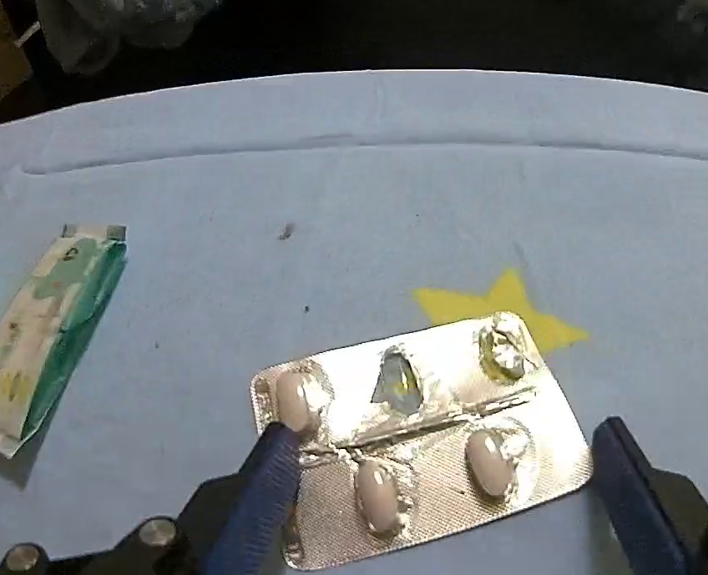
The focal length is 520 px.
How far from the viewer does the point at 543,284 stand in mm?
147

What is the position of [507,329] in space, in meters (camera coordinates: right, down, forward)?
(0.043, 0.012, 0.140)

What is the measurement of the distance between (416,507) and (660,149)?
16.6 centimetres

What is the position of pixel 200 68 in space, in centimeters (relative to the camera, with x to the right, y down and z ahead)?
(-22.9, -30.7, 66.5)

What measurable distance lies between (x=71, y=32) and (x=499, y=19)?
506mm

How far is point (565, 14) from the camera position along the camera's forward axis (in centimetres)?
38.1

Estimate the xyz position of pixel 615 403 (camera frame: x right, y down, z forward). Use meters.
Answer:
(0.068, 0.031, 0.120)

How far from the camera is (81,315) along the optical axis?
0.17m

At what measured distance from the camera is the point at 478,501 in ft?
0.37

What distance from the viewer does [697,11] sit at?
0.28 m

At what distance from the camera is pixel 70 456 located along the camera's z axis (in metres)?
0.14

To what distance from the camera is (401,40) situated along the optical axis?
23.25 inches

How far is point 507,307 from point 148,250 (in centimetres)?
13.6

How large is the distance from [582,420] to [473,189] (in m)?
0.09

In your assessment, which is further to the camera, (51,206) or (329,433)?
(51,206)

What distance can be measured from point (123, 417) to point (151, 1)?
52.4cm

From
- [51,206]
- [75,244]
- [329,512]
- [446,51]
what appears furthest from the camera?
[446,51]

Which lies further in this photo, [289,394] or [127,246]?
[127,246]

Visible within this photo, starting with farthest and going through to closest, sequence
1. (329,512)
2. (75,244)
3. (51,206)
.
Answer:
1. (51,206)
2. (75,244)
3. (329,512)

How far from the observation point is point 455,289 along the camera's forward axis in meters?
0.15

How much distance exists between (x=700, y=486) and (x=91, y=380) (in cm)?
18.7

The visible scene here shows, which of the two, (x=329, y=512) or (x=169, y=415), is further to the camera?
(x=169, y=415)

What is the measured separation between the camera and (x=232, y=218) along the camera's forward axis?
192mm
